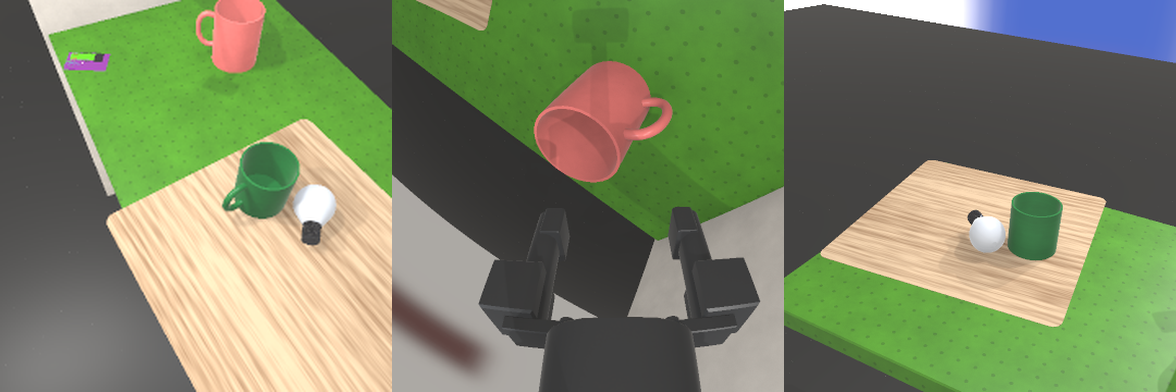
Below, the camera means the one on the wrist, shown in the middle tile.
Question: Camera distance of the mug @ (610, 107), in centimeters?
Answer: It's 22.6 cm away.

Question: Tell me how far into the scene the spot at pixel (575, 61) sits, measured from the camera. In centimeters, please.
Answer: 29.3 cm from the camera.

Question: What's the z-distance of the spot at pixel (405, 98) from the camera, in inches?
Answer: About 72.2 in.

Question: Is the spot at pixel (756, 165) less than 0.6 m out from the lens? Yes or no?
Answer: Yes

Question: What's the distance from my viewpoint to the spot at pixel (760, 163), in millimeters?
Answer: Roughly 280 mm.

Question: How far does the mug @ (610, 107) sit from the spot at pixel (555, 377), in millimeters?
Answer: About 210 mm.

